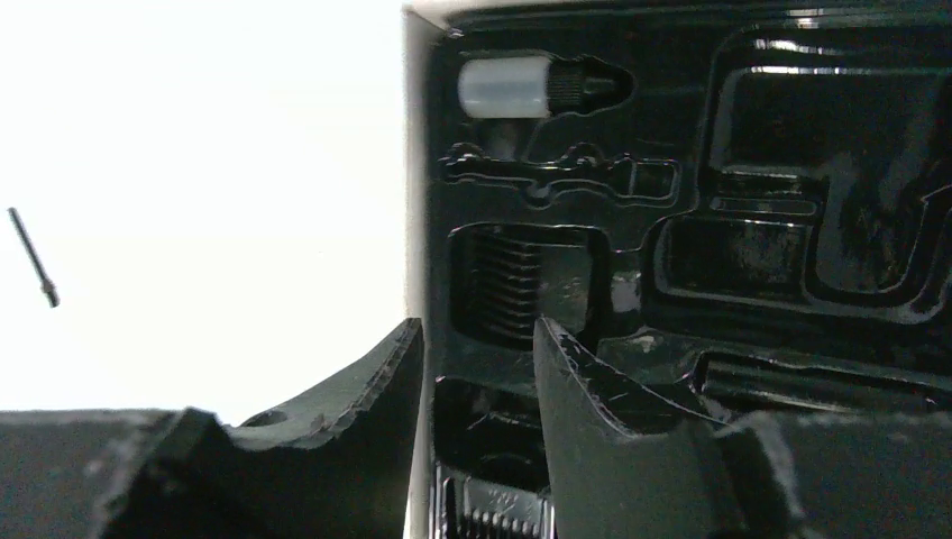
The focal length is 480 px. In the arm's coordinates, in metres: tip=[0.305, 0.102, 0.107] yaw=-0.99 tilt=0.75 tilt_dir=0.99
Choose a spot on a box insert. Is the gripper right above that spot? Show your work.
Box insert: pixel (787, 258)
Going straight down, the gripper lands at: (518, 293)
Offset right in the image ≈ 0.098 m
Offset up in the image ≈ 0.013 m
Image right, in the arm's axes = (cos(yaw), sin(yaw)) = (cos(-0.99), sin(-0.99)) = (0.549, -0.836)
Image up, in the arm's axes = (-sin(yaw), cos(yaw)) = (0.836, 0.549)
Move = offset right × image right + offset up × image up = 0.098 × (0.549, -0.836) + 0.013 × (0.836, 0.549) = (0.065, -0.075) m
Target = tip + move = (0.305, 0.102) + (0.065, -0.075) = (0.370, 0.027) m
Distance to move = √(0.065² + (-0.075)²) = 0.099 m
Lined up (within 0.02 m)? 0.099 ≥ 0.02, so no
